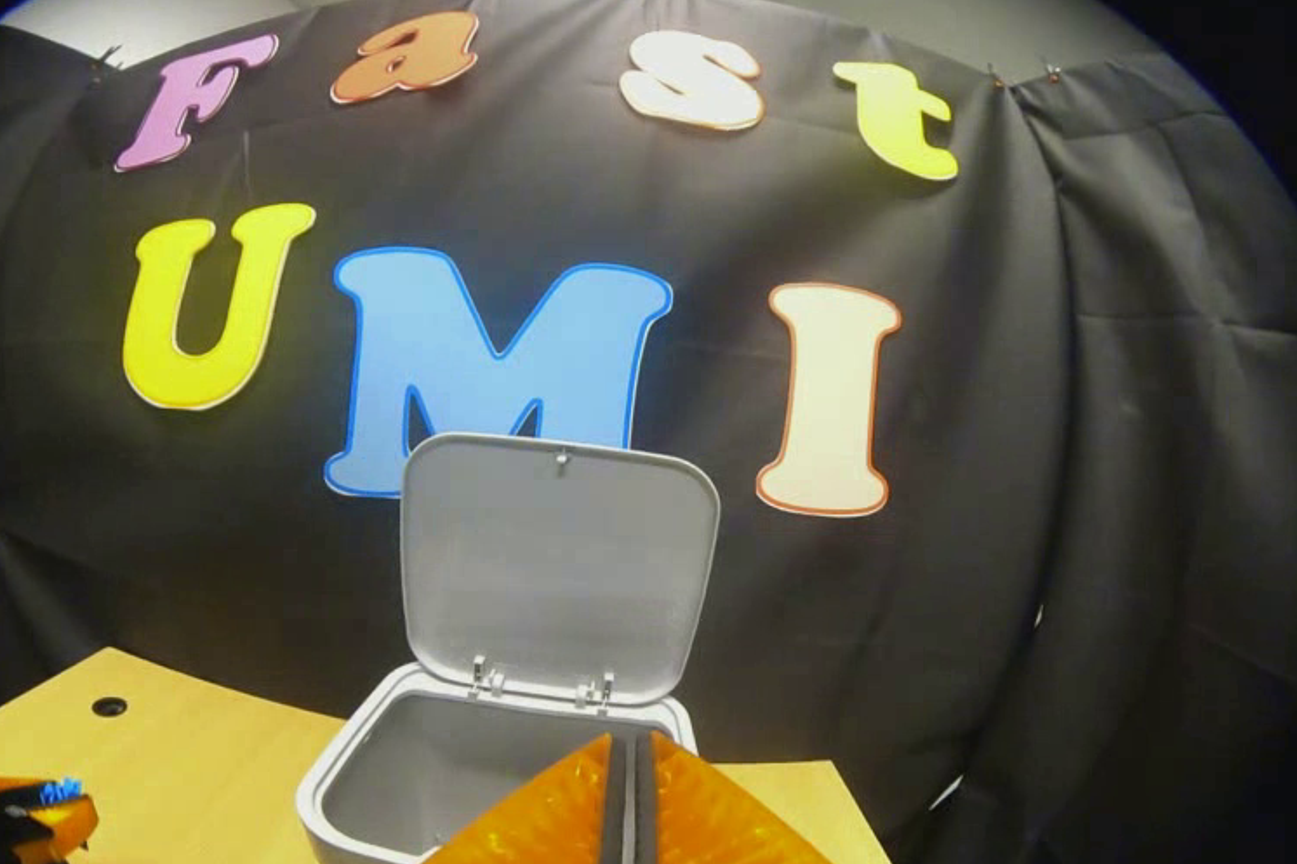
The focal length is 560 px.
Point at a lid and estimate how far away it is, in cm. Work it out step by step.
Position in the image: (555, 531)
Opposite edges: (402, 548), (705, 588)
Span in the image = √((705 - 402)² + (588 - 548)²) = 306 px
True span ≈ 18.9 cm
Distance = focal length · true span / span in the image = 560 · 18.9 / 306 = 34.6 cm
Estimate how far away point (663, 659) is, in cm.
35.2
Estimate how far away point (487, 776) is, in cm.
36.1
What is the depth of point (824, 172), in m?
0.529
